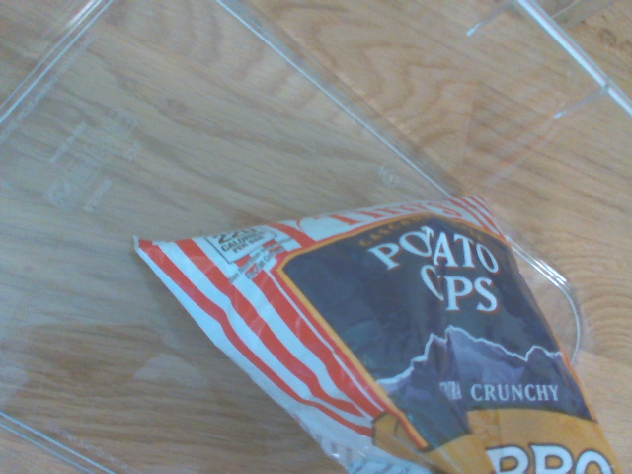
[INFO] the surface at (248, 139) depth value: 21.6 cm
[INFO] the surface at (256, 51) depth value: 22.3 cm
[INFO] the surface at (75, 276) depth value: 18.4 cm
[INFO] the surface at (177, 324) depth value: 19.5 cm
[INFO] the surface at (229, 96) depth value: 21.5 cm
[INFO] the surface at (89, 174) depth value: 19.1 cm
